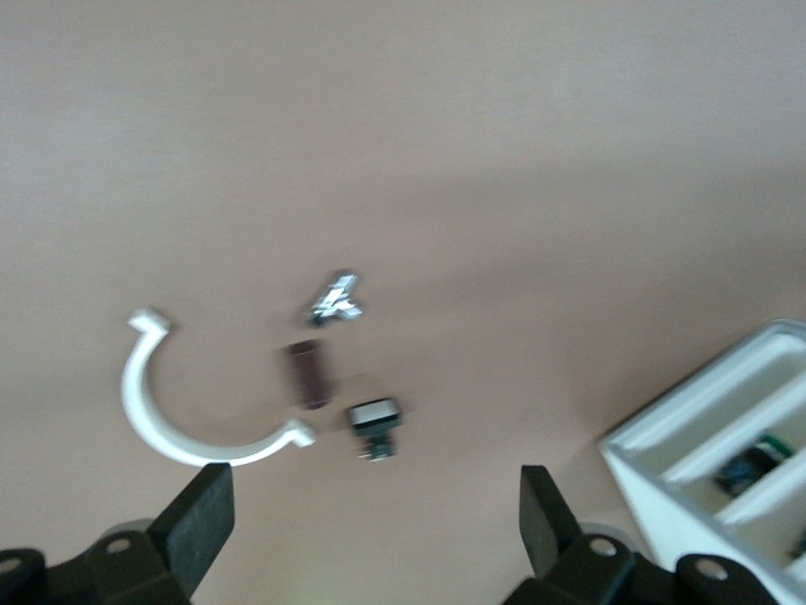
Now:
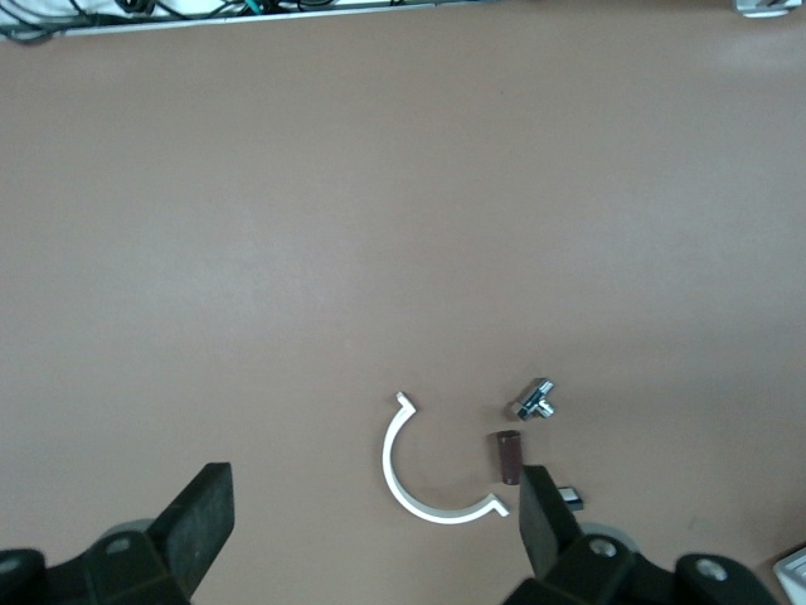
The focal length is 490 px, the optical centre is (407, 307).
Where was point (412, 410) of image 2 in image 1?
[160, 331]
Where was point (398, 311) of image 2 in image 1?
[117, 189]
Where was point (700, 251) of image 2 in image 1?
[544, 85]
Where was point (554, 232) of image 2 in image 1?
[346, 56]
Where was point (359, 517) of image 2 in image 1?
[116, 473]
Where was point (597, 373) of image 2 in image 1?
[415, 257]
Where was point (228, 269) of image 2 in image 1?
out of view
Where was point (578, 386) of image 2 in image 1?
[392, 276]
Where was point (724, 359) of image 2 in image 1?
[566, 228]
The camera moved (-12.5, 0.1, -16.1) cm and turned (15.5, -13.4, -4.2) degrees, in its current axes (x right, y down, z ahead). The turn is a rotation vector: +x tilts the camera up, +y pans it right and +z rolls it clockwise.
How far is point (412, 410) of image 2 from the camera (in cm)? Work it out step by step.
Match in image 1: (160, 331)
Lens distortion: small
Without the rotation = (160, 331) rotated by (-15.5, 13.4, 4.2) degrees = (278, 448)
Parallax in x = 278 - 412 = -134 px
Pixels from centre = 278 - 407 = -129 px
Depth = (focal length · move right - pixels from centre · move ahead) / parallax = (490 · (-12.5) - (-129) · (-16.1)) / (-134) = (-6125 - 2076.9) / (-134) = -8201.9 / (-134) = 61.2 cm
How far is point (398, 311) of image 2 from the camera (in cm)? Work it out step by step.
Match in image 1: (117, 189)
Lens distortion: small
Without the rotation = (117, 189) rotated by (-15.5, 13.4, 4.2) degrees = (265, 315)
Parallax in x = 265 - 398 = -133 px
Pixels from centre = 265 - 407 = -142 px
Depth = (focal length · move right - pixels from centre · move ahead) / parallax = (490 · (-12.5) - (-142) · (-16.1)) / (-133) = (-6125 - 2286.2) / (-133) = -8411.2 / (-133) = 63.2 cm
